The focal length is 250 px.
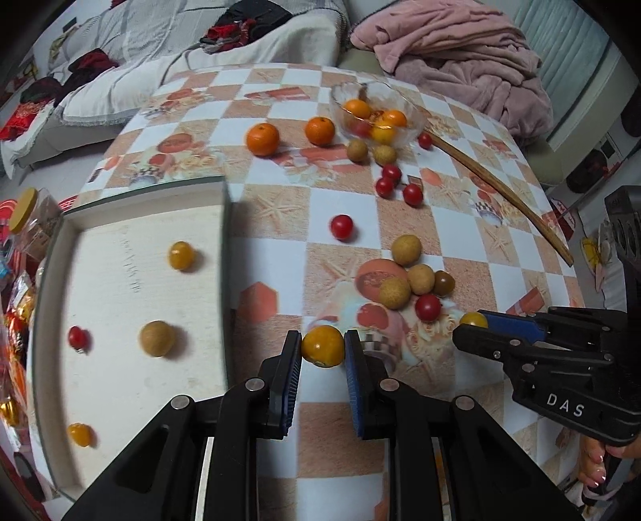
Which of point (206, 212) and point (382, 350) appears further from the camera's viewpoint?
point (206, 212)

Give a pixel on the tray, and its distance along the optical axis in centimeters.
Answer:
(220,248), 16.6 centimeters

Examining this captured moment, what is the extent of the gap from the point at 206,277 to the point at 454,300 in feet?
0.707

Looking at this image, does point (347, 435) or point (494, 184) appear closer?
point (347, 435)

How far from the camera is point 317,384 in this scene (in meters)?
0.164

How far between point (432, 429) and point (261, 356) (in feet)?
0.429

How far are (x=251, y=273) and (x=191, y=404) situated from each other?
13.3cm

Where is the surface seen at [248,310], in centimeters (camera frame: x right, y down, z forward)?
(-5.5, 2.7, 17.8)

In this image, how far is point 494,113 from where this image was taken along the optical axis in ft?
1.492

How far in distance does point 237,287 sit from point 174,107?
34.4cm

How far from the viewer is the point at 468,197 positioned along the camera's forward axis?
0.268m

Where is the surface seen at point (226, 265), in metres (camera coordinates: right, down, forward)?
(-0.074, -0.007, 0.180)

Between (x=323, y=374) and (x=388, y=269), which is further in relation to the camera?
(x=388, y=269)

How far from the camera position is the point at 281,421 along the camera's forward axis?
67 mm

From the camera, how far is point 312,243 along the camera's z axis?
0.685 ft

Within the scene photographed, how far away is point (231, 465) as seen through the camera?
0.143 ft

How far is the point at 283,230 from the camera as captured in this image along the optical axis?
0.210m

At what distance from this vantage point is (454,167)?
289mm
